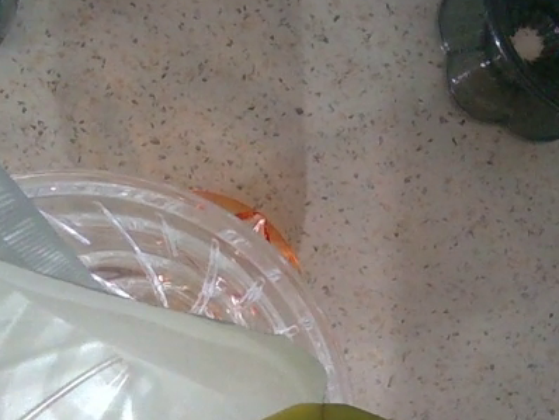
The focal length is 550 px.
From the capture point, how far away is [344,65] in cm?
26.8

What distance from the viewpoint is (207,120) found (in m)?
0.268

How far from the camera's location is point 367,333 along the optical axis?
0.888 feet

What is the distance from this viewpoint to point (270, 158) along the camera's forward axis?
26.9cm

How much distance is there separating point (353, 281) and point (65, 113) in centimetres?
16.0

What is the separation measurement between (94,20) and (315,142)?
11.9 cm

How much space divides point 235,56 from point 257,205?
2.84 inches

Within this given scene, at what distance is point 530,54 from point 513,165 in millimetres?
56

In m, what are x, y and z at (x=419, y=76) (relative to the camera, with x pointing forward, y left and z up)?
(0.269, -0.069, 0.066)

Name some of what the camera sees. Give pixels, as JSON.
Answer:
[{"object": "clear dripper", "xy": [218, 267]}, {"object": "white coffee filter", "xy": [35, 371]}]

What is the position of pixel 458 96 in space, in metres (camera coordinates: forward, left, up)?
(0.257, -0.085, 0.054)

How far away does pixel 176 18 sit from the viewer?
268 mm

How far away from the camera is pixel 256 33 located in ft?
0.879

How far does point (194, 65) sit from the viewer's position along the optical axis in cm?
26.8

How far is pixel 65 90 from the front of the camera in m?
0.268
